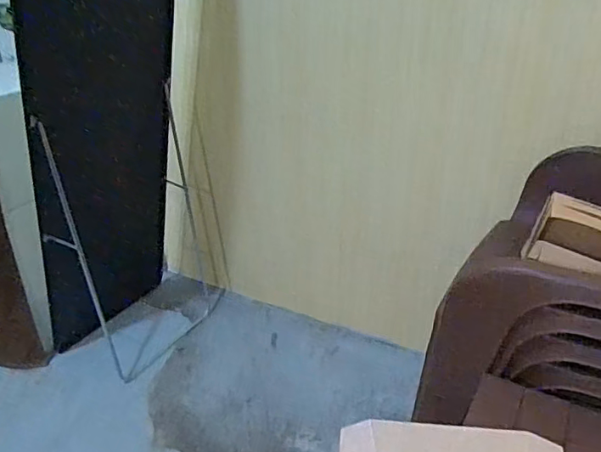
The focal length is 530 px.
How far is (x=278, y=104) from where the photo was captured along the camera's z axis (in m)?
1.612

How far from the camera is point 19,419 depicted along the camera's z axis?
146.9cm

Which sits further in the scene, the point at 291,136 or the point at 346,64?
the point at 291,136

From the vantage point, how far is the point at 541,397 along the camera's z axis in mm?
700

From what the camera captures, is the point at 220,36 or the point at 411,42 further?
the point at 220,36

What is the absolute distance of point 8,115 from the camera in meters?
1.207

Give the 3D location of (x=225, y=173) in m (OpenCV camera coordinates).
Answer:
(-0.248, -0.172, 1.760)

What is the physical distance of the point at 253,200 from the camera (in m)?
1.780

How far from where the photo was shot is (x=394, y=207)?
1.504 metres

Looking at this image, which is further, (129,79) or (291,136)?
(291,136)

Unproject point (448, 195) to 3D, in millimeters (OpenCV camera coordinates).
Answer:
(394, -80, 1417)

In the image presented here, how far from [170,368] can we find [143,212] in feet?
1.677

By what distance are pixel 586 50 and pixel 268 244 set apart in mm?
1069

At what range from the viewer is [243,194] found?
5.862 feet

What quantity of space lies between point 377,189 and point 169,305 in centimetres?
83.3

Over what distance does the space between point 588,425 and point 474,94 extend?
84.9 centimetres

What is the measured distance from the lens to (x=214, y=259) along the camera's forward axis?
1858 millimetres

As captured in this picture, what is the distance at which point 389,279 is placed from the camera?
5.125 ft

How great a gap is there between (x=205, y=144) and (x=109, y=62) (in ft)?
1.373

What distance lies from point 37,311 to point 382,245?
1026 millimetres

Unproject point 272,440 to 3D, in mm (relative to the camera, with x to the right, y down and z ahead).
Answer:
(-71, 552, 1374)
